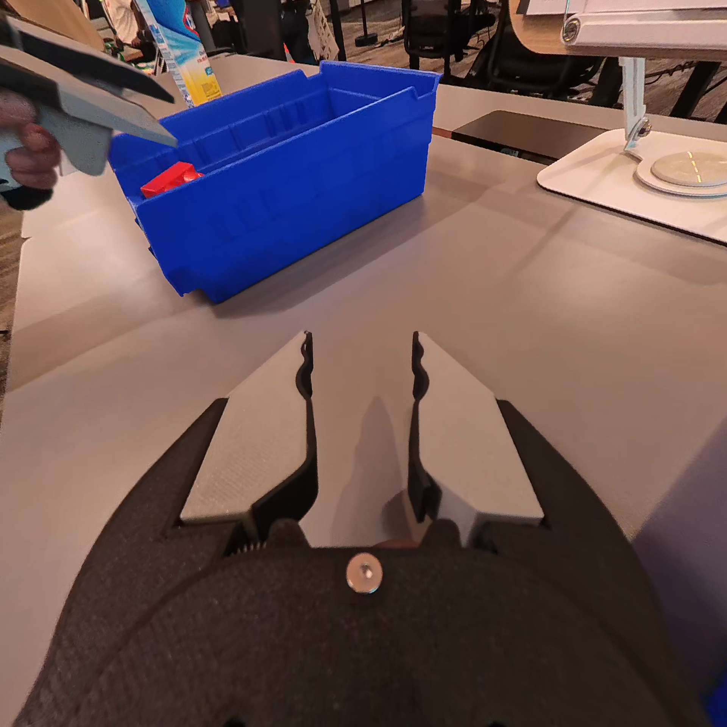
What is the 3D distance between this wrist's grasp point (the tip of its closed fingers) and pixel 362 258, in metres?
0.173

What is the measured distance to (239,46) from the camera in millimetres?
3844

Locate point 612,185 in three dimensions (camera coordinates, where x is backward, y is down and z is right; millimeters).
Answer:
(-301, -176, 246)

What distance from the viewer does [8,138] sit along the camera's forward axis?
0.224 metres

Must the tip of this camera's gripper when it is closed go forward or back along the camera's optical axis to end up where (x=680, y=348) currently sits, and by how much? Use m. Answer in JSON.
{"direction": "forward", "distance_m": 0.041}

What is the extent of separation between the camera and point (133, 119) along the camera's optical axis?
0.215 m

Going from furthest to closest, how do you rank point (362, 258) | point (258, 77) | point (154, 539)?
point (258, 77)
point (362, 258)
point (154, 539)

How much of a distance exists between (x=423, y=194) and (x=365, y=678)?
40.3 centimetres

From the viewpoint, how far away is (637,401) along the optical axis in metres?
0.178

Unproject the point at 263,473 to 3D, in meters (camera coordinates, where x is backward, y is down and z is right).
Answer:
(-0.070, 0.025, -0.023)

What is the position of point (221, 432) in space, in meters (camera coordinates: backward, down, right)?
(-0.080, 0.018, -0.037)

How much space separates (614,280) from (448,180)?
8.82 inches

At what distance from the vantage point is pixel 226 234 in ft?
0.826

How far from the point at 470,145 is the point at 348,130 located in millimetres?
246

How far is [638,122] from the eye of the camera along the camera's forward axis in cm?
31.2

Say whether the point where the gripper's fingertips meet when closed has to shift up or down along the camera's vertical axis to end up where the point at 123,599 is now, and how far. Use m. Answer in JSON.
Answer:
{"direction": "down", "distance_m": 0.053}

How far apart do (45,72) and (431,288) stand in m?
0.292

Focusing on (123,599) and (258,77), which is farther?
(258,77)

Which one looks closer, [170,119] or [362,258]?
[362,258]

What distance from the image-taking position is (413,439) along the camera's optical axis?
0.080 meters

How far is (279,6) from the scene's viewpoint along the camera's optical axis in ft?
5.150

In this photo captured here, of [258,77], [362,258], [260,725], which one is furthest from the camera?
[258,77]

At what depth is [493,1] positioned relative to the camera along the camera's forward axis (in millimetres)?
2438

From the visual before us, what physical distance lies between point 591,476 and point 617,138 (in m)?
0.413

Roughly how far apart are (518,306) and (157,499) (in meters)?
0.247

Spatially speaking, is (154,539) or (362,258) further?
(362,258)

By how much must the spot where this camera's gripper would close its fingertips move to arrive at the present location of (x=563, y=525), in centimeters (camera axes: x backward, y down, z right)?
(9.2, 4.7, 4.0)
